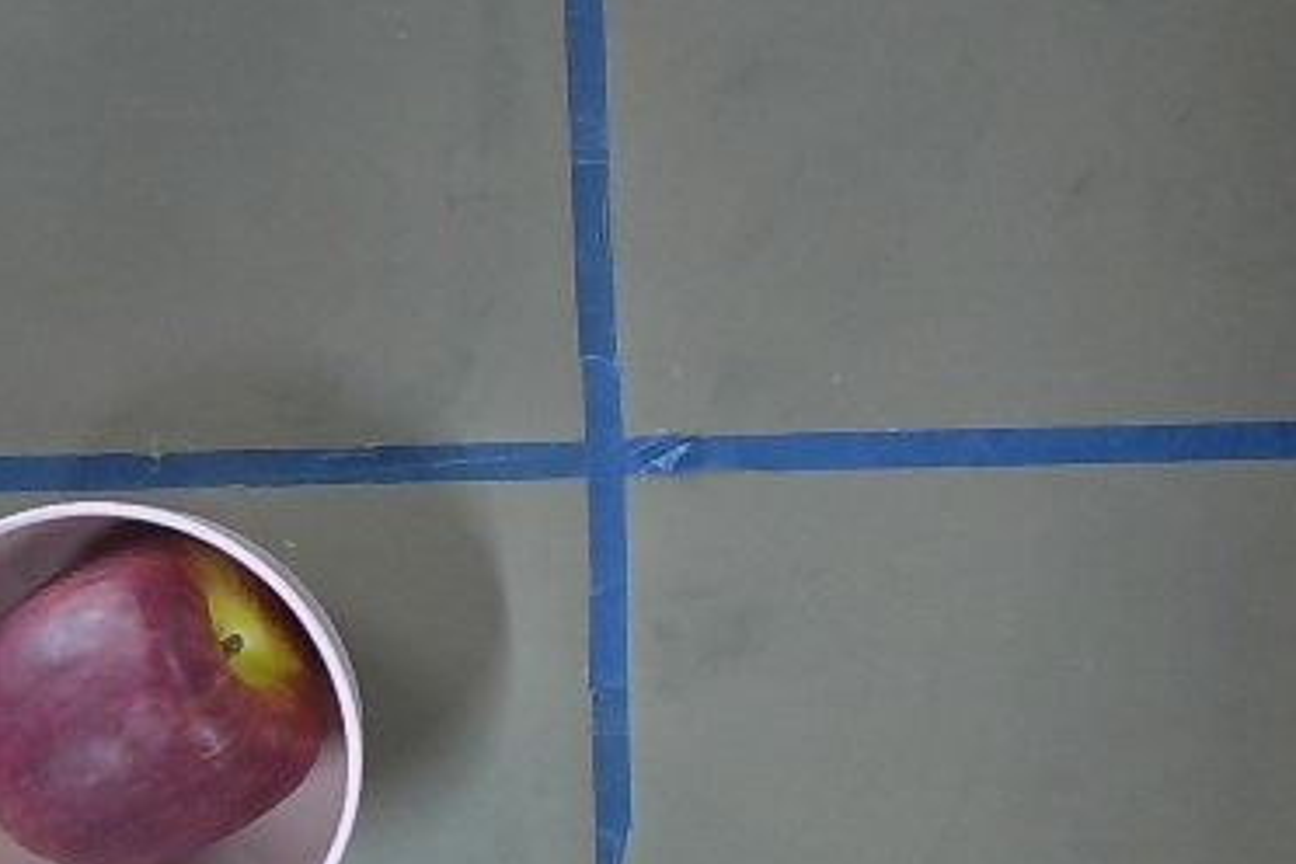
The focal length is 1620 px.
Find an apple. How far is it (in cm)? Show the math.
Pixel: (148, 702)
Edges: (54, 578), (222, 839)
Size in pixels = sqrt((222 - 54)^2 + (839 - 578)^2) = 310 px
Real size ≈ 7.4 cm
Distance from the camera = focal length * real size / size in pixels = 1620 * 7.4 / 310 = 38.7 cm
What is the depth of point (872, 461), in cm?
41.9
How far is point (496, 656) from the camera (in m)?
0.431
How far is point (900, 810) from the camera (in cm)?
43.2
